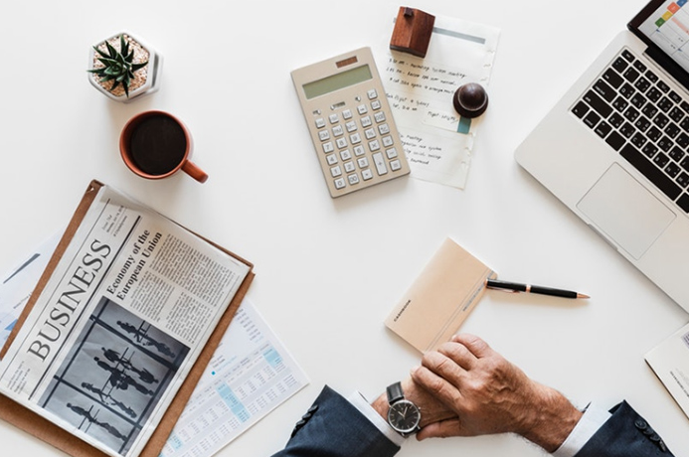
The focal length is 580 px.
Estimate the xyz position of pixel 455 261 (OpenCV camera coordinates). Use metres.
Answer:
(0.18, 0.05, 0.95)

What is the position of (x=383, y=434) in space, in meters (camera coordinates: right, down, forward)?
(0.06, 0.33, 0.92)

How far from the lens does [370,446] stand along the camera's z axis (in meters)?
0.92

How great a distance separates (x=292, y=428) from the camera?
970 mm

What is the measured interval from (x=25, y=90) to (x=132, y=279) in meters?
0.35

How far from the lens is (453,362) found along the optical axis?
3.01 feet

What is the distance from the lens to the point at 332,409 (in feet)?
3.04

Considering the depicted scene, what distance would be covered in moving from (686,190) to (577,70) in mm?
253

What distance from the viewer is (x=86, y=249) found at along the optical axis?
0.93 m

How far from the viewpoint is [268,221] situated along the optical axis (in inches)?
37.4

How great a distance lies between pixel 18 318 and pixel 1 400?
143 millimetres

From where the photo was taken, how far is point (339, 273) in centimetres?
95

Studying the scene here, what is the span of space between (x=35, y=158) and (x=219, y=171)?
297 millimetres

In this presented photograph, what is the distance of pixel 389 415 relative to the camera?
0.92 meters

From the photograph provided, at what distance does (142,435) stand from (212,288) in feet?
0.88

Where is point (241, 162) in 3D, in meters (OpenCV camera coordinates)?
(-0.17, -0.11, 0.94)

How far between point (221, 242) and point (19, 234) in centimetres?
33

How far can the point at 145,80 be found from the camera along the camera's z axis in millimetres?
894
